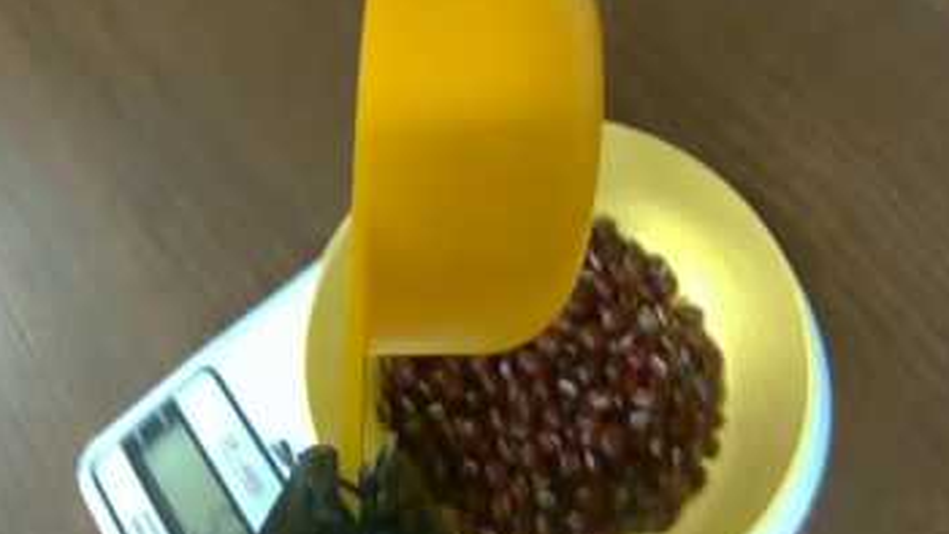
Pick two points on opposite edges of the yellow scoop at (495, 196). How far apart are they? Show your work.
Actual size ≈ 2.9 cm
Edge pixels: (352, 189), (591, 202)
Size in the image = √((591 − 352)² + (202 − 189)²) = 239 px
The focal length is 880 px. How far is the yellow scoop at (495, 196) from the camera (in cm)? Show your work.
Depth = focal length × actual size ÷ size in the image = 880 × 2.9 ÷ 239 = 10.7 cm
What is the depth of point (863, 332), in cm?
27.5
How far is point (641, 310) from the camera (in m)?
0.244
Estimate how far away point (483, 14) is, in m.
0.104
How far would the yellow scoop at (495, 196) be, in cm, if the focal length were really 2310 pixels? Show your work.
Depth = focal length × actual size ÷ size in the image = 2310 × 2.9 ÷ 239 = 28.0 cm
